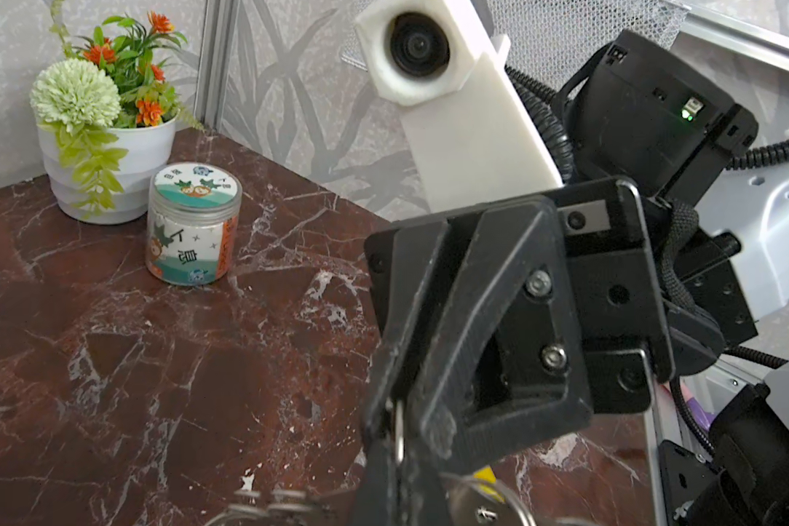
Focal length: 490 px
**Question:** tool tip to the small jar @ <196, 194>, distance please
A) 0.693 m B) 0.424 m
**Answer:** B

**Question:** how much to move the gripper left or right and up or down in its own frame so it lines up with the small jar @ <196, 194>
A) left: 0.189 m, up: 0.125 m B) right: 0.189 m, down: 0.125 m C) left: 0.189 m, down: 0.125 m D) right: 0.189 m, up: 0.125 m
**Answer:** C

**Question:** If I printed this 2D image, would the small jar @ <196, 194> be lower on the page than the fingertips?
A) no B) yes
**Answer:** A

